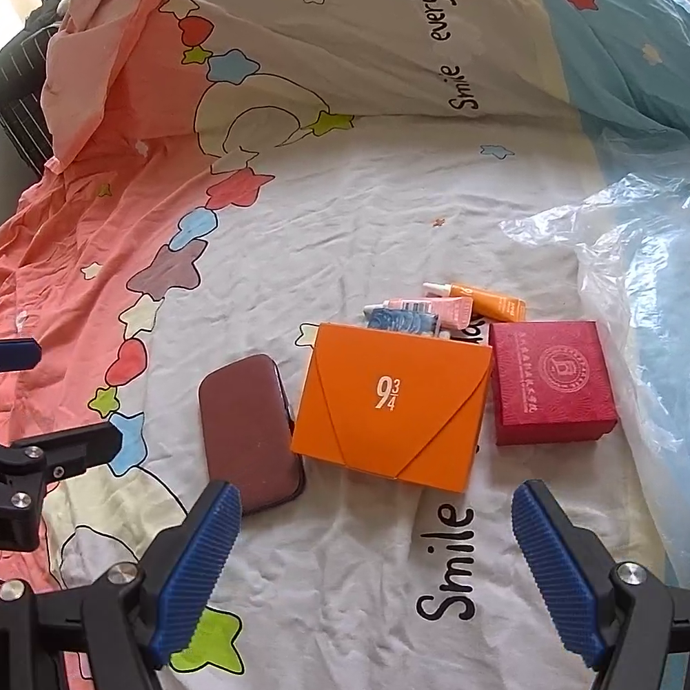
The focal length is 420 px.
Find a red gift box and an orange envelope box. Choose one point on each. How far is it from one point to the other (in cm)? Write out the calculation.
Red gift box: at (553, 380), depth ≈ 22.3 cm
Orange envelope box: at (394, 408), depth ≈ 21.8 cm
Gap across the image ≈ 9.1 cm
Depth gap = 22.3 − 21.8 = 0.5 cm
Straight-line distance = √(gap across the image² + depth gap²) = √(9.1² + 0.5²) = 9.1 cm
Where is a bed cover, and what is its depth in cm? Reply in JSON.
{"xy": [373, 594], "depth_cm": 21.1}
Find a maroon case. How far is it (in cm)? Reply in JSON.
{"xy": [249, 435], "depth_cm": 25.5}
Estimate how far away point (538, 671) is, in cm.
17.6
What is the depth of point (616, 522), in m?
0.21
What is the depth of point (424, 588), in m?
0.21
